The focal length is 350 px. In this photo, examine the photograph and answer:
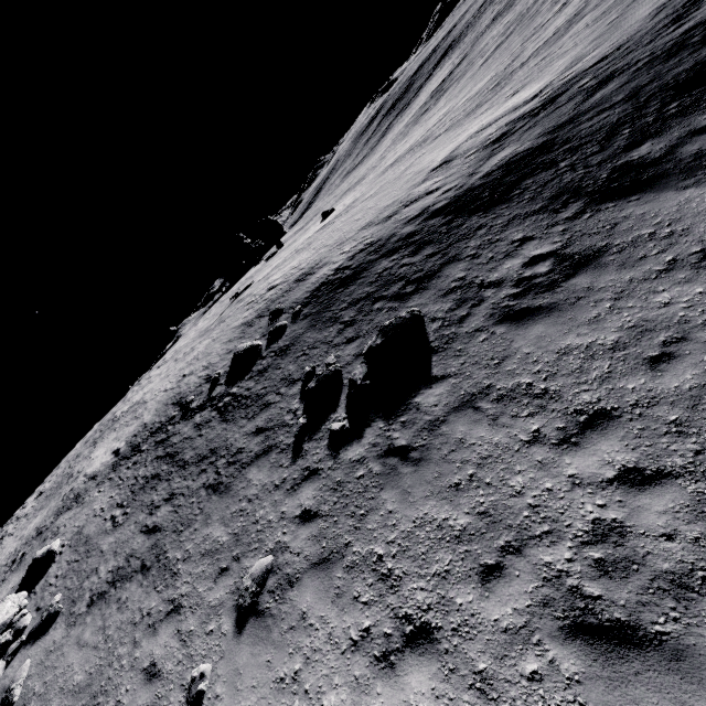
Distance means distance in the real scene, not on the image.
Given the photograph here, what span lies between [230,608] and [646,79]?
17980mm

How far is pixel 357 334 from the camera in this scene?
11.8 metres

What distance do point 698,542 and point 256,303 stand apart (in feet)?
68.5

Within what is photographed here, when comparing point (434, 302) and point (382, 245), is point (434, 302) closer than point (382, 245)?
Yes

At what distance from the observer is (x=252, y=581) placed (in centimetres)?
719

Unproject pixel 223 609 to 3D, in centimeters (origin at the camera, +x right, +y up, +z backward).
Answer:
(-264, -523, -720)

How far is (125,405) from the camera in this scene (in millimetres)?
28172

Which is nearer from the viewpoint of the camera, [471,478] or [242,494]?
[471,478]

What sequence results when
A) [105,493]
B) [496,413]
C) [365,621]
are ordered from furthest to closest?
[105,493] > [496,413] > [365,621]

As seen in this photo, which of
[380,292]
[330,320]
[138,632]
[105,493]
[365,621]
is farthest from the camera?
[105,493]

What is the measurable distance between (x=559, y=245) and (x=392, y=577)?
324 inches

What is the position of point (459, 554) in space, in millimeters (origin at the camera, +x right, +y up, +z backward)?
(1629, -3081, -5402)

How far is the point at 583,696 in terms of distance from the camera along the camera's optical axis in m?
3.71

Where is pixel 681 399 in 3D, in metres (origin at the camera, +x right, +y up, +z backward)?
(4.64, -0.66, -5.00)

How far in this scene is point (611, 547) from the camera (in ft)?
14.4

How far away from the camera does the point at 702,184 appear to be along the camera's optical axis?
23.7 ft

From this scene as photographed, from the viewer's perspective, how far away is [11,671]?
9.43 metres

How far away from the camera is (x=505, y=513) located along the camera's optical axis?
5.41 metres

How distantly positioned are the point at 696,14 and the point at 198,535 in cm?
2142

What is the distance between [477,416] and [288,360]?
8322 millimetres

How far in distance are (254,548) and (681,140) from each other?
13675mm

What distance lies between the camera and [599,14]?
682 inches
